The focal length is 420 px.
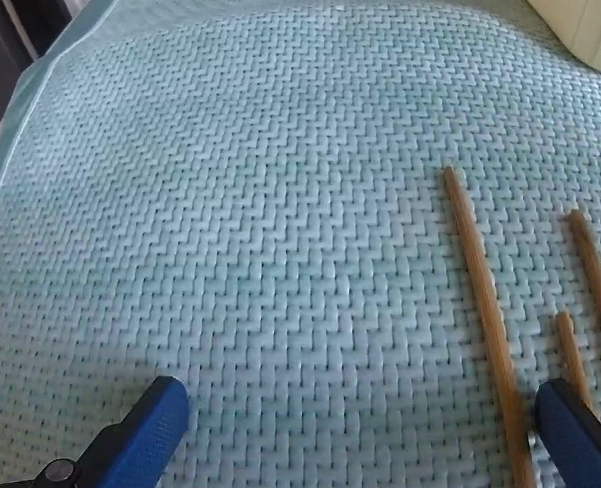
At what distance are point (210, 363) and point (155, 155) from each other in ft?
0.307

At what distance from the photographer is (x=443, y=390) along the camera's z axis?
0.347 ft

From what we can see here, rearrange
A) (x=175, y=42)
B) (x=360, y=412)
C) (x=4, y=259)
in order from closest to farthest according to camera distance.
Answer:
(x=360, y=412) < (x=4, y=259) < (x=175, y=42)

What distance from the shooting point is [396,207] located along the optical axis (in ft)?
0.454

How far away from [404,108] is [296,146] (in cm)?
4.8

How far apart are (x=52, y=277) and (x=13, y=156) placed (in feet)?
0.314

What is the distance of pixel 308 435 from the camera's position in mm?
105

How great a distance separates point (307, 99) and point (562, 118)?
11.4cm

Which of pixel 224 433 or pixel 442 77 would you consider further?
pixel 442 77

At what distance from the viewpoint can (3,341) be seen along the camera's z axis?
13.2 cm

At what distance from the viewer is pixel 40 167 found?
0.581 feet

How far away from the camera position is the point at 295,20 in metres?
0.207

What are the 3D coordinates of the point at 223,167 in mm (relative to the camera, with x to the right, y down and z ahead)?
(-30, -30, 158)

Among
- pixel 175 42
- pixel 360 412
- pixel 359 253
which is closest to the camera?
pixel 360 412

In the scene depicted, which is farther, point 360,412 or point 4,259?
point 4,259

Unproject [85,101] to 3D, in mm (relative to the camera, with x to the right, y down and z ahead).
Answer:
(-119, -77, 196)

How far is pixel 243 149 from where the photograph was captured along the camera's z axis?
0.161m

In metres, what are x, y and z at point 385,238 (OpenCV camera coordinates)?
(0.028, -0.002, 0.133)

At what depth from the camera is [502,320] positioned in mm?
113

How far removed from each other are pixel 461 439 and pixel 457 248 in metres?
0.061

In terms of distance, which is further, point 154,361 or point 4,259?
point 4,259

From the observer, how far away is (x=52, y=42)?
0.556m

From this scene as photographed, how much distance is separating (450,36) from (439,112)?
2.53 inches
